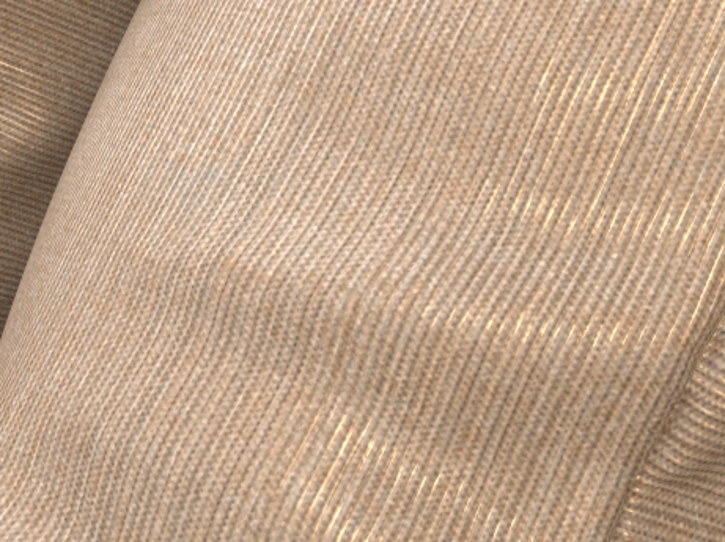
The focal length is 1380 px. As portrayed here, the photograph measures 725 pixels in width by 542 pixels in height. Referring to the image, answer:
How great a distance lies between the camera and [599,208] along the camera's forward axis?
0.30m

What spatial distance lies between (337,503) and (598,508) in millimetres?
55

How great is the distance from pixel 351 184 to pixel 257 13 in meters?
0.06

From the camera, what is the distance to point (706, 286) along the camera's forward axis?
11.3 inches

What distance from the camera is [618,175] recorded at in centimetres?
29

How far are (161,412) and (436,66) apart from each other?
97mm

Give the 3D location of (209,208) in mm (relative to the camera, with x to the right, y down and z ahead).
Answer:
(-34, -15, 329)

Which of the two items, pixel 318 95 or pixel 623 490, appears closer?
pixel 623 490

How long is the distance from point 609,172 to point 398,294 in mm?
52

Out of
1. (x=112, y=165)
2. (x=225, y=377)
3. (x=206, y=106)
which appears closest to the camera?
(x=225, y=377)

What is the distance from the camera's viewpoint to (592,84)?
30 centimetres

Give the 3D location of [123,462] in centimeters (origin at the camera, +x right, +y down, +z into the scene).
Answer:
(-5, 4, 32)

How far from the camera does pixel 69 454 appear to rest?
33 centimetres

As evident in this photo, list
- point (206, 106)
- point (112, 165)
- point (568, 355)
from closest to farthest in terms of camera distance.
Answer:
point (568, 355), point (206, 106), point (112, 165)

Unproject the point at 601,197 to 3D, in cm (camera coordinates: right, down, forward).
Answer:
(5, -2, 30)

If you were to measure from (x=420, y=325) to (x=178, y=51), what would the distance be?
112 millimetres

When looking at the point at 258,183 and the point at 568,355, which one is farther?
the point at 258,183

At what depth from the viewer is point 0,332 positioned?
21.3 inches

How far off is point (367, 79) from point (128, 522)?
0.11 meters

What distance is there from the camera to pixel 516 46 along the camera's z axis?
30 centimetres

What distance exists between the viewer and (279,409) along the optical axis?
31 cm

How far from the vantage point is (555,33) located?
30cm
